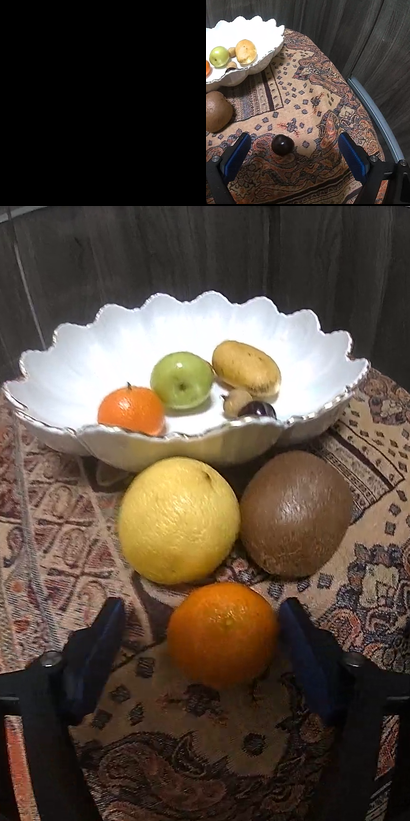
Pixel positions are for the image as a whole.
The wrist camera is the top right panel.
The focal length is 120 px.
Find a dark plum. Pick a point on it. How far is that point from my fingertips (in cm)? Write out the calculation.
Where the fingertips would meet: pixel (295, 132), depth ≈ 12.9 cm
Dark plum: pixel (282, 145), depth ≈ 14.1 cm
Forward = object depth - fingertip depth = 14.1 - 12.9 = 1.2 cm
Right of the fingertips ≈ -1.6 cm
Down from the fingertips ≈ 2.0 cm
Total distance = √(forward² + right² + down²) = √(1.2² + (-1.6)² + 2.0²) = 2.8 cm
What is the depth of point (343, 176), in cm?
12.0
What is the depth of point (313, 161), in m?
0.149
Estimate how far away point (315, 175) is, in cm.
13.6
